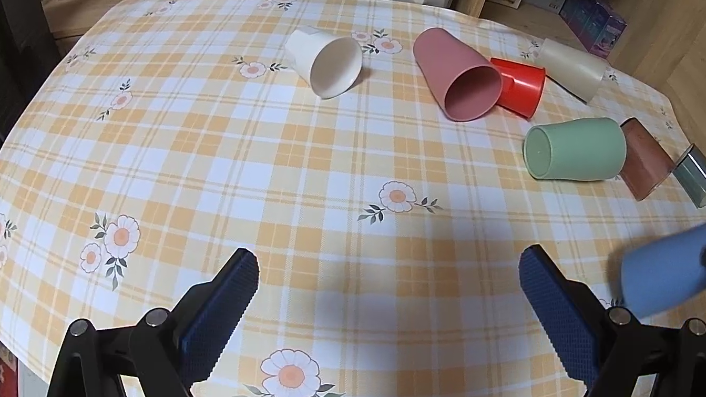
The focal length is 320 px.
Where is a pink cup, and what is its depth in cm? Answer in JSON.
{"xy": [466, 85], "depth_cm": 35.4}
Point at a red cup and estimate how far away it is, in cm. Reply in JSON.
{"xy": [521, 92], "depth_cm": 33.4}
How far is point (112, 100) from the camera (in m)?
0.269
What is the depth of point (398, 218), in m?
0.256
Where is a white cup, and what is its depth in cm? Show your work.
Location: (329, 61)
Opposite edges: (301, 77), (347, 37)
Span in the image = √((347 - 301)² + (77 - 37)²) = 61 px
Real span ≈ 5.8 cm
Distance from the camera = focal length × real span / span in the image = 320 × 5.8 / 61 = 30.4 cm
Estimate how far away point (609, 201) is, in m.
0.314
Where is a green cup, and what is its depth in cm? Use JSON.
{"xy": [586, 149], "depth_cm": 27.6}
